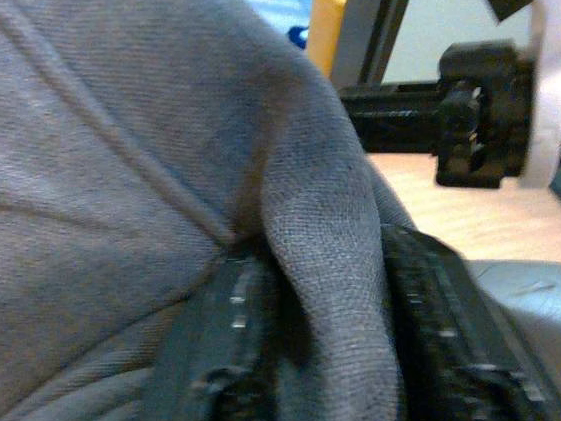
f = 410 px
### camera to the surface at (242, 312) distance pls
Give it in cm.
6.9

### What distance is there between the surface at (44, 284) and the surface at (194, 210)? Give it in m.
0.034

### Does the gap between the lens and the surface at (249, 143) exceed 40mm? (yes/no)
yes

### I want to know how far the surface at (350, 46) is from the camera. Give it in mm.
849

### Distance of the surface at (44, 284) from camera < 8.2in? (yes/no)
yes

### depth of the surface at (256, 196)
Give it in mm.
92

